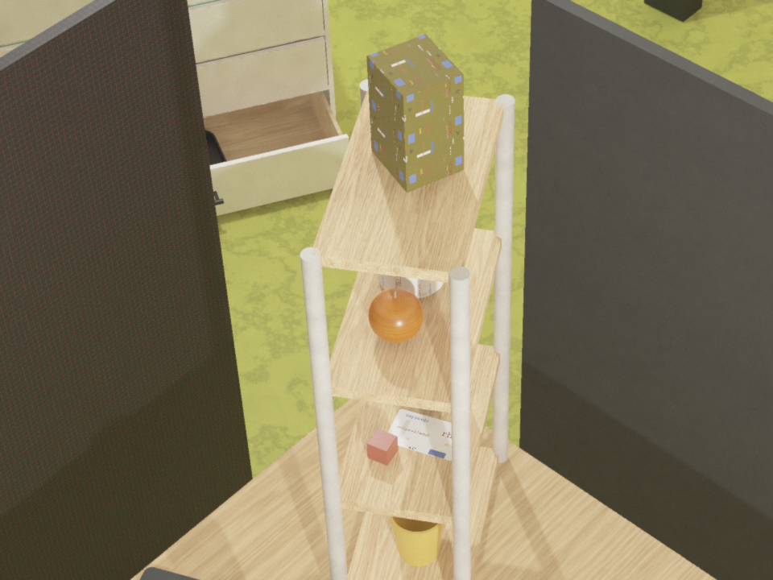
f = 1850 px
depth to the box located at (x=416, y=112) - 1.82m
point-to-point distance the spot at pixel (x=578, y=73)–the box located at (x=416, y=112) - 0.62m
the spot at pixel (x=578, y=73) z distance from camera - 2.39m
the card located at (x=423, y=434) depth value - 2.17m
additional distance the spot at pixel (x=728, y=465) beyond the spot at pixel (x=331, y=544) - 0.48m
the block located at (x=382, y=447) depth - 2.13m
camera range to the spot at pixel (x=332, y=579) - 2.21m
